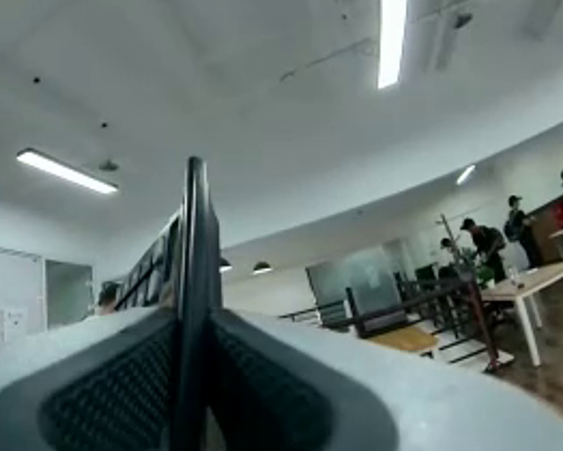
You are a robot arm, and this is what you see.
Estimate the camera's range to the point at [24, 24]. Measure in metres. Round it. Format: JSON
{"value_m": 1.72}
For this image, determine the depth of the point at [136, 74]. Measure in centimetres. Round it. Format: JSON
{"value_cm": 274}
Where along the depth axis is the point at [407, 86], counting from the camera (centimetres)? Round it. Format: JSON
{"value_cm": 398}
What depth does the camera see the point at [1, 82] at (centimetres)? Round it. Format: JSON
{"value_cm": 207}
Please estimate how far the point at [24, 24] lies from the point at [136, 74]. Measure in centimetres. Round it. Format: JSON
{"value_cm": 119}
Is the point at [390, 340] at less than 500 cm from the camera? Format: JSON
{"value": true}
